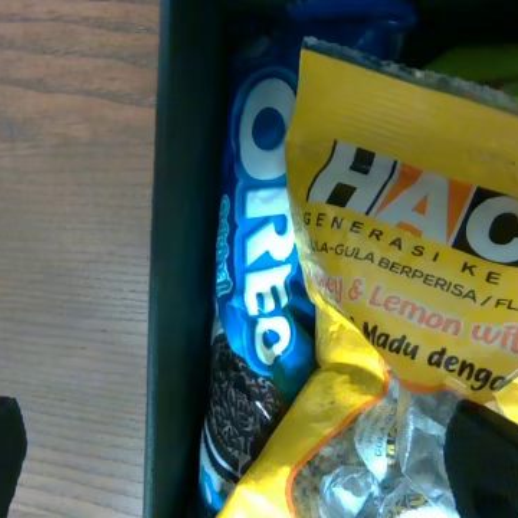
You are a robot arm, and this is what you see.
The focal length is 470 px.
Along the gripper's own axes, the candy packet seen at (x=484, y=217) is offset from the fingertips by 0.057m right, 0.035m up and 0.026m forward.
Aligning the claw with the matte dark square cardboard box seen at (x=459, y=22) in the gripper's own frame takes 0.075m right and 0.075m up.
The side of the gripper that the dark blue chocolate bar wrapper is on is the right.
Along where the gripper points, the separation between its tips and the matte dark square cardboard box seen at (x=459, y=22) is 0.099m.
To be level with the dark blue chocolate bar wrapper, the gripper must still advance 0.038m.
